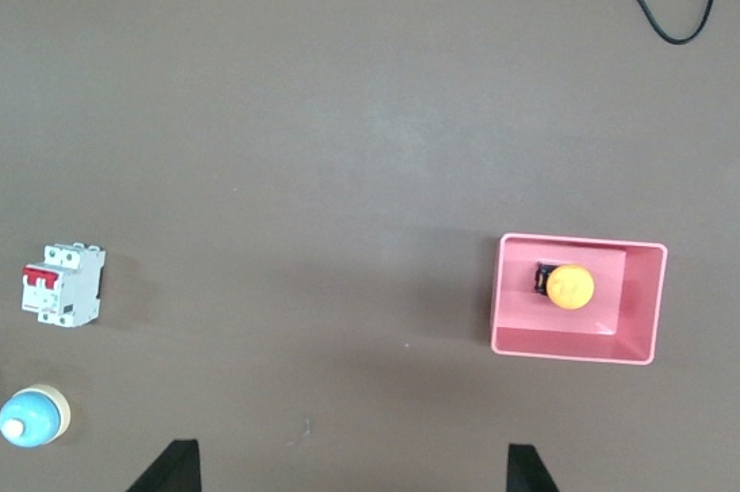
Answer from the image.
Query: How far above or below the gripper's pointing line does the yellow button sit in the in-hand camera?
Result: In the gripper's frame, the yellow button sits relative to its pointing line, up or down, at 0.6 in up.
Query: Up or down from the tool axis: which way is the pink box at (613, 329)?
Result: For pointing at the pink box at (613, 329), the required vertical shift in the tool frame is down.
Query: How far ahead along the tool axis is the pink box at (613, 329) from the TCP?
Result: Along the gripper's pointing direction, the pink box lies ahead of the fingertips by 14.2 in.
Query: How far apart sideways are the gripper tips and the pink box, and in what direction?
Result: The left/right gap between the gripper fingers and the pink box measures 9.4 in to the right.
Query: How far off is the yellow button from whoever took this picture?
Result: From where the picture was taken, the yellow button is about 17.6 in away.
